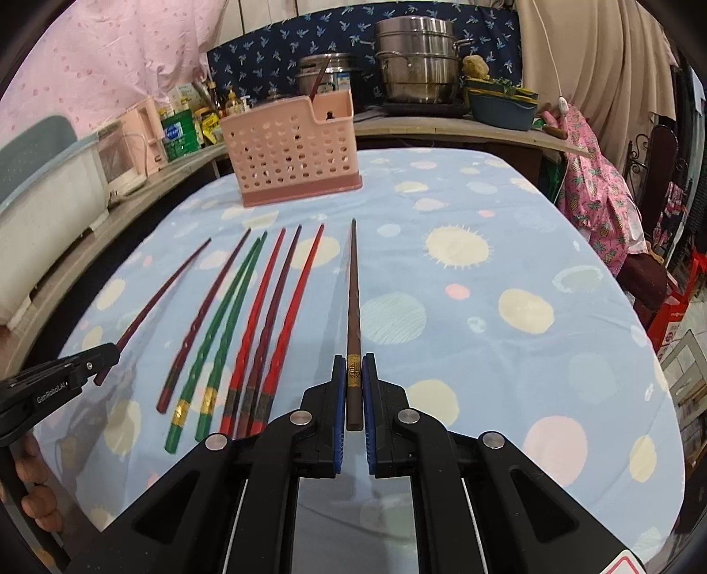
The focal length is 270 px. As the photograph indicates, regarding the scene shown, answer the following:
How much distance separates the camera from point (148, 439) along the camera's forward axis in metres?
0.137

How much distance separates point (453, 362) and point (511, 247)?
5.86 inches

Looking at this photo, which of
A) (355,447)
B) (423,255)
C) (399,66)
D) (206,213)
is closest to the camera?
(355,447)

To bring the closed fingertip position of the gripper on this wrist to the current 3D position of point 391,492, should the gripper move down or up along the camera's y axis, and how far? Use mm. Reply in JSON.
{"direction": "down", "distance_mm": 62}

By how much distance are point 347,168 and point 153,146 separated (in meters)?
0.695

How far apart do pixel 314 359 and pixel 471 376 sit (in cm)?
10.2

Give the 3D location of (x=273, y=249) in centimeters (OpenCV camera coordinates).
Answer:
(-8.7, -5.0, 28.0)

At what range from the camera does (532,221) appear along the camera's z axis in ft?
0.875

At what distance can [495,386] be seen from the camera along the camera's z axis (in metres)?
0.144

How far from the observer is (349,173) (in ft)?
1.183

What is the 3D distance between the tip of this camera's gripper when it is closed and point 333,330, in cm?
6.9

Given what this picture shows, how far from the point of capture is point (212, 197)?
18.21 inches

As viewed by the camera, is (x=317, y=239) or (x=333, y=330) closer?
(x=333, y=330)

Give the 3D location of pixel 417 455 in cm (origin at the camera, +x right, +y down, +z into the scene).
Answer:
(1.6, 4.1, 6.2)

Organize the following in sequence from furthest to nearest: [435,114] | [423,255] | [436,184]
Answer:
1. [435,114]
2. [436,184]
3. [423,255]

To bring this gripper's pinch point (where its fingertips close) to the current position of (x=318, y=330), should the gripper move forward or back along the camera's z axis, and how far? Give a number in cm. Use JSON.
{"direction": "forward", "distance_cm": 6.7}

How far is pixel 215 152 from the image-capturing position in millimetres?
586

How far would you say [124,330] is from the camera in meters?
0.222

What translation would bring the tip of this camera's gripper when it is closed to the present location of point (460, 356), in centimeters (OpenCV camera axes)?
(6.7, 0.2, 3.5)

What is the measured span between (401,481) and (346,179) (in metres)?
0.364

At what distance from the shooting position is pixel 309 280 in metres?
0.238

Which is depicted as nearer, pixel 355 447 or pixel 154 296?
pixel 355 447

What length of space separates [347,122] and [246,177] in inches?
6.62

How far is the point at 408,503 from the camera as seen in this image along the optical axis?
4.17 inches

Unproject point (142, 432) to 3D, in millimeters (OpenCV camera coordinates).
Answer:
(-160, 103, 140)

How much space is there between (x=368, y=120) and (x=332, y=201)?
55.2cm

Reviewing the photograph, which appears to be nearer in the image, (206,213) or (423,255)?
(423,255)
